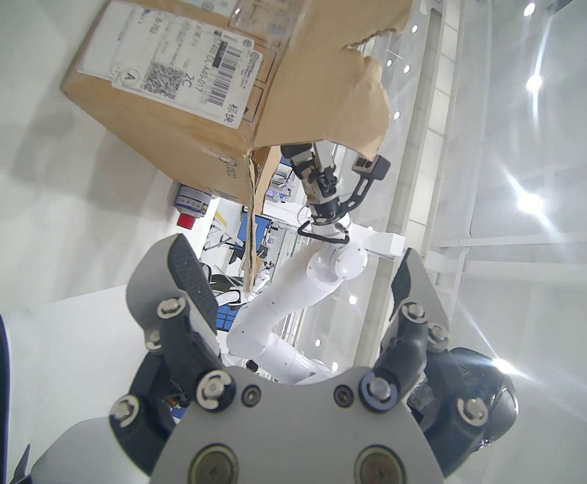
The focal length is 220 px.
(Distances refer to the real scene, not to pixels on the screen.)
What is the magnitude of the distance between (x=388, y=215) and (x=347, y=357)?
4108mm

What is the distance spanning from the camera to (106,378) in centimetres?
37.6

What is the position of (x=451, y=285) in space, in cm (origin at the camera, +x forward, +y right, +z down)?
(481.2, 339.6, 98.5)

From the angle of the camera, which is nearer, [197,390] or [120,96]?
[197,390]

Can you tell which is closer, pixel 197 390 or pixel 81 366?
pixel 197 390

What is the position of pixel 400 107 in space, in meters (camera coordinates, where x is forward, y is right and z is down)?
(5.687, 2.654, -3.592)

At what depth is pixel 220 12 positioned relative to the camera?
0.176 metres

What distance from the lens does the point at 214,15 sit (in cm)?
17.5

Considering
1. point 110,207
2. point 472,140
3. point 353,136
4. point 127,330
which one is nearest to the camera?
point 353,136

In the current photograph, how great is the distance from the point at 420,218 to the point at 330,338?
410.4 cm

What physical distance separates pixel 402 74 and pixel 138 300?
302.29 inches

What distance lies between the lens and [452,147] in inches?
205.52

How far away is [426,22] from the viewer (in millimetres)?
5339

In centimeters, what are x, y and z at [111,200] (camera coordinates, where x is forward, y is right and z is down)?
(26.3, -23.5, -5.2)

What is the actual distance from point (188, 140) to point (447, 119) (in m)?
7.072

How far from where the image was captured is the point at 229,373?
6.1 centimetres

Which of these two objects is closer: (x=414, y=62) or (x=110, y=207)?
(x=110, y=207)

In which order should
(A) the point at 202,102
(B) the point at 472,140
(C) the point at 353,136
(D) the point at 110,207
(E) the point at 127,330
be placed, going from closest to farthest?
(C) the point at 353,136 → (A) the point at 202,102 → (D) the point at 110,207 → (E) the point at 127,330 → (B) the point at 472,140

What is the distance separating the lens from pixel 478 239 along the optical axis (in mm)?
4385

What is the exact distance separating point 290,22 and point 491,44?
721.6 centimetres

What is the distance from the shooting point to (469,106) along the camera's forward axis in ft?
15.730

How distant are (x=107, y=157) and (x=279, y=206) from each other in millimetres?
6412

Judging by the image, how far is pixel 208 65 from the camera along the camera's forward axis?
6.77 inches
